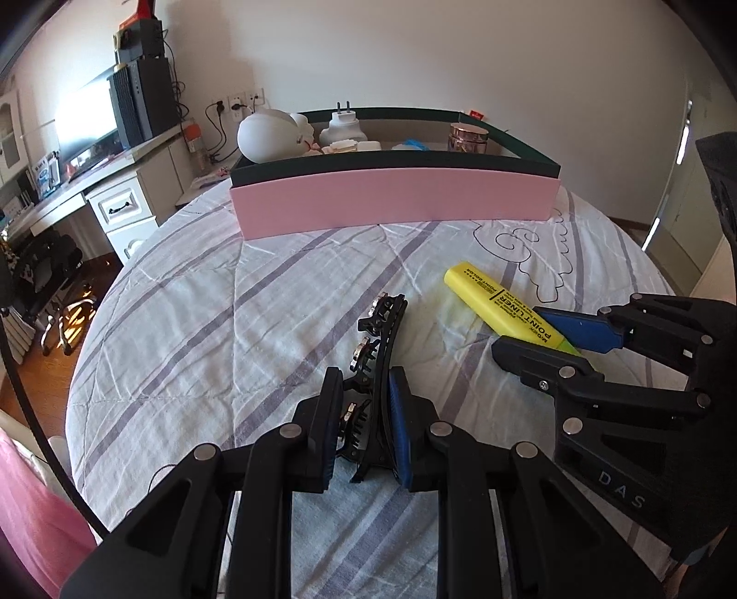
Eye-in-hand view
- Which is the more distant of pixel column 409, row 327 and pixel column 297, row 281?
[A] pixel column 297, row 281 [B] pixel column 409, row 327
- [A]
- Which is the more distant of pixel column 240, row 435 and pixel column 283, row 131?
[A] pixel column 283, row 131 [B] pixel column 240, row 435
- [A]
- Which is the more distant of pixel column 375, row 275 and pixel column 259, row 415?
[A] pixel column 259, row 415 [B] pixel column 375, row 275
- [B]
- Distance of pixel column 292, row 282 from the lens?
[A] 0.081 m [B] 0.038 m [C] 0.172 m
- [C]
